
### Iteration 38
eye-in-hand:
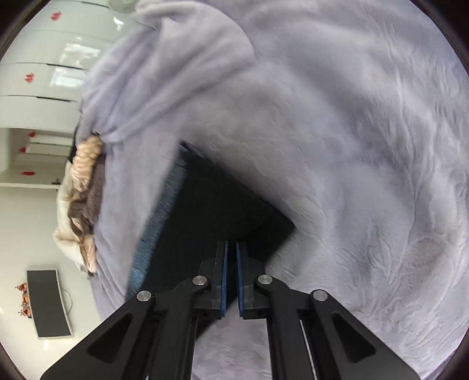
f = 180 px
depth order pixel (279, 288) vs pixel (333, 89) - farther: pixel (333, 89)
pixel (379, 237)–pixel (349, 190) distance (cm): 4.2
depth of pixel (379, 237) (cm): 9.3

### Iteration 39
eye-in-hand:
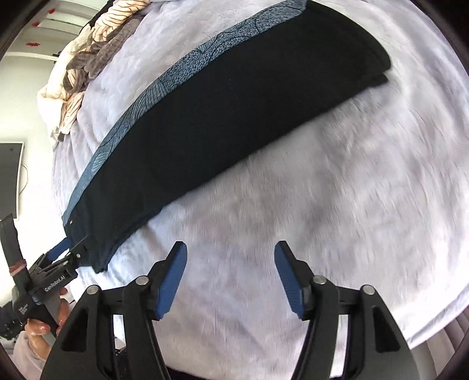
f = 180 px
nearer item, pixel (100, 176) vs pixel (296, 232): pixel (296, 232)
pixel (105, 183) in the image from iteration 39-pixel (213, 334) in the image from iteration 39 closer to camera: pixel (213, 334) in the image from iteration 39

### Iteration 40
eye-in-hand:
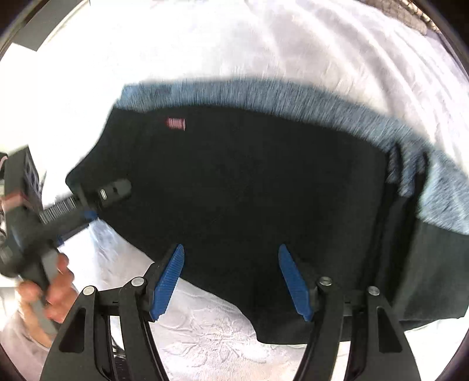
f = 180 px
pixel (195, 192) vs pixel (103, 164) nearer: pixel (195, 192)
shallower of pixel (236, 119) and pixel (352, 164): pixel (352, 164)
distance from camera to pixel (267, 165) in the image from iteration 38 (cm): 15.0
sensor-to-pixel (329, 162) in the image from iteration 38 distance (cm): 11.9
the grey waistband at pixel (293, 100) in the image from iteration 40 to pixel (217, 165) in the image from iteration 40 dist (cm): 10.7
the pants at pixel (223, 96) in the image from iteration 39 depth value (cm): 16.1
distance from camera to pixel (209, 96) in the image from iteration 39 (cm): 16.8
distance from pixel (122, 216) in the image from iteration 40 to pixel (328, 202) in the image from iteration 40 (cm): 23.9
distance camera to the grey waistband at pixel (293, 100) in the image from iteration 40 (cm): 15.9
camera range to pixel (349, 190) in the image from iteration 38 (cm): 10.9
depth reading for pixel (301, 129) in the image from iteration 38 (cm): 13.2
